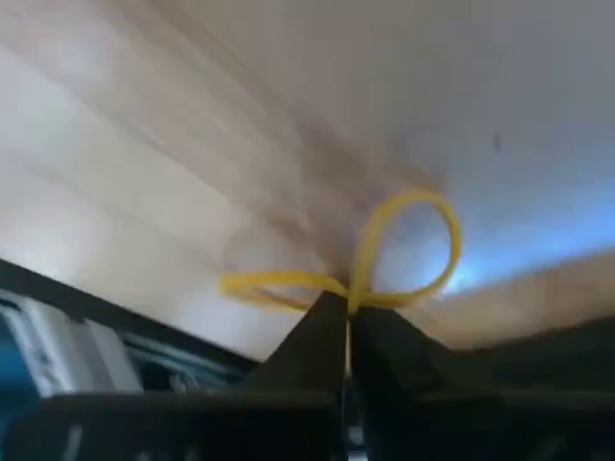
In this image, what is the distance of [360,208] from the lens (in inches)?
2.98

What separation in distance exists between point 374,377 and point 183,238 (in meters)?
0.048

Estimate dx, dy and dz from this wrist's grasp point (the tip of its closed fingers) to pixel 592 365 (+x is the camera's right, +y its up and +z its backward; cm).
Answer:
(7.5, -2.2, -1.4)

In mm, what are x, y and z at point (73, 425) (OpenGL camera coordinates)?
(-19, -16, -34)

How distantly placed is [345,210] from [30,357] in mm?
96

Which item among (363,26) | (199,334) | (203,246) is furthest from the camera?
(199,334)

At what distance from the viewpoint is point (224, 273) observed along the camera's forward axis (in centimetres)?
10.0

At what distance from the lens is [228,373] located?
0.486 ft

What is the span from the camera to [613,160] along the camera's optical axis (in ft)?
0.201

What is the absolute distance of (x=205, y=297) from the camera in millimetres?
112

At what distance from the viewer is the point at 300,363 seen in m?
0.062

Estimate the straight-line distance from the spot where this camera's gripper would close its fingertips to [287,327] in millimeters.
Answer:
25

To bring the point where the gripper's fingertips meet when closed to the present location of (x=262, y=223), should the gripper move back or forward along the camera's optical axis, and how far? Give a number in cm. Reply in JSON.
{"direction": "back", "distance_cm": 2.8}

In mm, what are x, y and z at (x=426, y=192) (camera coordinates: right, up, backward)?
(20, 6, -71)

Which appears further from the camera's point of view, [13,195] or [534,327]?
[534,327]

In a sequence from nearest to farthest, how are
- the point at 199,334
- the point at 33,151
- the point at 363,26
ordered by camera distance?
the point at 363,26 < the point at 33,151 < the point at 199,334

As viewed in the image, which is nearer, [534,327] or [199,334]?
[534,327]

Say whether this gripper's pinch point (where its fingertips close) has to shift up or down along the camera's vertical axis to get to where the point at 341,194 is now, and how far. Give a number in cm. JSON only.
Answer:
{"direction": "up", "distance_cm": 2.5}

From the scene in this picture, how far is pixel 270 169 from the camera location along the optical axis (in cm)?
6.7

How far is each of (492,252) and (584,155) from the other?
0.096ft

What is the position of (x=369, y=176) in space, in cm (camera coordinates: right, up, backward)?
(1.0, 0.9, -6.9)

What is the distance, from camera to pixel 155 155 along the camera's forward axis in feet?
0.215

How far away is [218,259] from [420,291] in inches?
1.93

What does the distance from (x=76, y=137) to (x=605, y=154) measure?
0.263ft

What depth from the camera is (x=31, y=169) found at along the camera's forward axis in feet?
0.237

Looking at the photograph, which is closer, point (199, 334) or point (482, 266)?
point (482, 266)

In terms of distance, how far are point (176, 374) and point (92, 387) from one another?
3.4 centimetres
